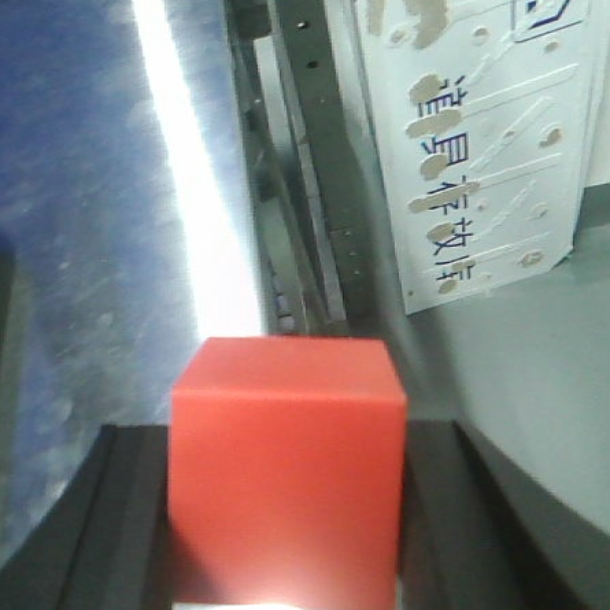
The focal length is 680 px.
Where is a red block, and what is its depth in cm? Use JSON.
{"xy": [288, 425], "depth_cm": 9.4}
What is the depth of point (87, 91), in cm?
41.8
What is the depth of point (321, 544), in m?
0.100
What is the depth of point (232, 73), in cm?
40.1
